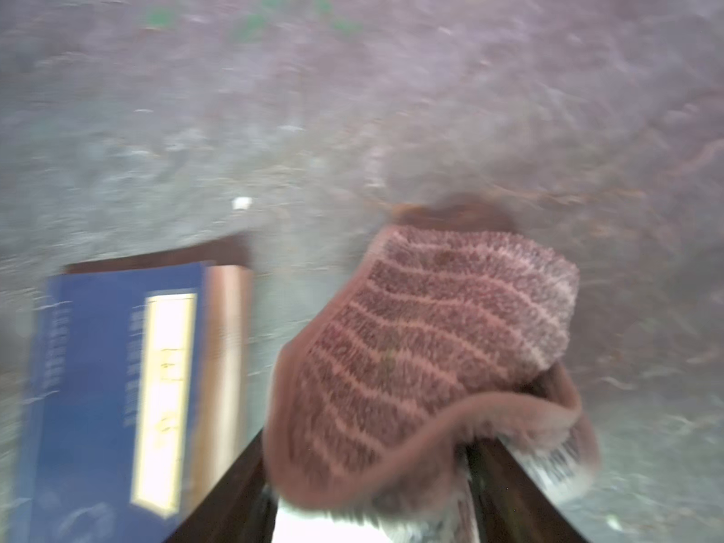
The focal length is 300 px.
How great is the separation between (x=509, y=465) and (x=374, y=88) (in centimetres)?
17.9

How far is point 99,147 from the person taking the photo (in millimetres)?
210

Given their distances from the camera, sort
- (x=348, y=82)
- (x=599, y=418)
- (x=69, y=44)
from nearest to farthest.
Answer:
(x=599, y=418) < (x=348, y=82) < (x=69, y=44)

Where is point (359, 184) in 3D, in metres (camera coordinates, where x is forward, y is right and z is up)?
(0.171, -0.001, 0.046)

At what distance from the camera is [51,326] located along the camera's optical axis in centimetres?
18.5

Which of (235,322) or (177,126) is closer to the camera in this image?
(235,322)

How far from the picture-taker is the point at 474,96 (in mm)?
165

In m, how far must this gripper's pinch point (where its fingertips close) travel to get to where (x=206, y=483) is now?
0.105

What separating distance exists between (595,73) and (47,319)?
1.095 ft

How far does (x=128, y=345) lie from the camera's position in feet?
0.564

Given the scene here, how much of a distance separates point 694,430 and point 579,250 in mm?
86

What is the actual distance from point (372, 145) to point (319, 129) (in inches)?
1.34

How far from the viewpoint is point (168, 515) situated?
0.147 meters

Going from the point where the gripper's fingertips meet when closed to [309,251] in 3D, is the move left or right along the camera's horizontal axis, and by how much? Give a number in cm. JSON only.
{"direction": "left", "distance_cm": 3.3}

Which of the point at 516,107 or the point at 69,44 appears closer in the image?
the point at 516,107

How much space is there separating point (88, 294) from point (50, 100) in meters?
0.148

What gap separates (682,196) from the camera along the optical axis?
14.0 centimetres

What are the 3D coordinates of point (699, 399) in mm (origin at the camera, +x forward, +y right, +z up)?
(130, 149, -53)

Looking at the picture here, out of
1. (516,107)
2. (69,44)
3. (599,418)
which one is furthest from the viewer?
(69,44)

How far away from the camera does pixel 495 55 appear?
16.6 centimetres

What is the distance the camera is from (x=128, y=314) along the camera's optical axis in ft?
0.572

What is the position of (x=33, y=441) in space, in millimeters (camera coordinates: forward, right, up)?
(177, -183, -88)

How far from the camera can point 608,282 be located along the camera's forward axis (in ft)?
0.466

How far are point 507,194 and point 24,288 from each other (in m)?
0.305

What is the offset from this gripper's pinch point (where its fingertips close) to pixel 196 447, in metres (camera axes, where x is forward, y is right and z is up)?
(0.053, -0.082, -0.029)

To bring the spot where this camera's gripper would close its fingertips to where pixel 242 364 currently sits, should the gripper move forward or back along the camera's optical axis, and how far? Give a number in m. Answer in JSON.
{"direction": "forward", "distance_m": 0.074}
